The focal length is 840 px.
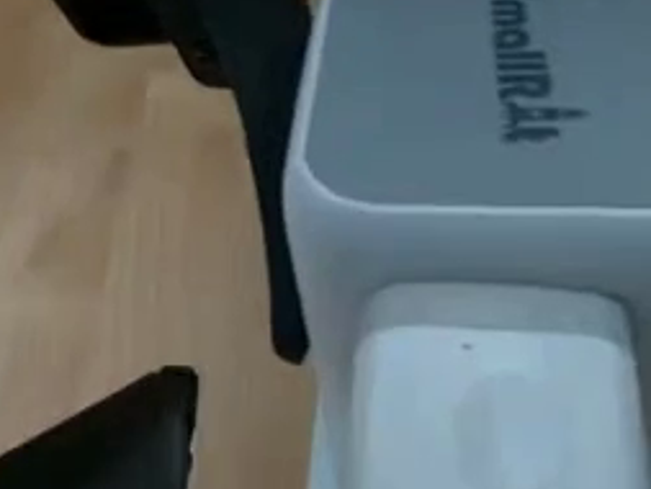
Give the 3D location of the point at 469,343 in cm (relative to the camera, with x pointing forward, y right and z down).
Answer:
(9.7, 1.7, 1.2)

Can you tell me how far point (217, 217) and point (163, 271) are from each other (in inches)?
1.16

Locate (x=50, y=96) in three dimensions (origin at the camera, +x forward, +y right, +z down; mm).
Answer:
(364, -118, -63)

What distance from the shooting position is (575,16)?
11.6 cm

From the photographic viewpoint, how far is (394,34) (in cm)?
11.8

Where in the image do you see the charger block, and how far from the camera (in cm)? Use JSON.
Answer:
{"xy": [487, 443], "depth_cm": 8.8}

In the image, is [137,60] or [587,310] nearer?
[587,310]

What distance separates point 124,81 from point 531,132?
293 mm

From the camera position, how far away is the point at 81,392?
25.9 centimetres

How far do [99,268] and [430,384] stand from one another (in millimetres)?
219

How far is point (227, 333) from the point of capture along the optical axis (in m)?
0.269

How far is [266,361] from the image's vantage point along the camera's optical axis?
0.260 metres

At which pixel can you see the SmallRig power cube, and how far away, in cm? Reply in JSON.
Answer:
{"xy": [521, 47], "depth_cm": 11.3}

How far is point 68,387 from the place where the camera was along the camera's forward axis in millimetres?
261

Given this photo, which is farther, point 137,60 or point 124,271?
point 137,60

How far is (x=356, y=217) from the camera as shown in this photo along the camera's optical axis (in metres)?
0.097

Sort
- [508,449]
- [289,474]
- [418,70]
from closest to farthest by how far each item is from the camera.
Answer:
[508,449], [418,70], [289,474]

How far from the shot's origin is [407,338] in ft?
0.323

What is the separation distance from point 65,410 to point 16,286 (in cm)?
5.8
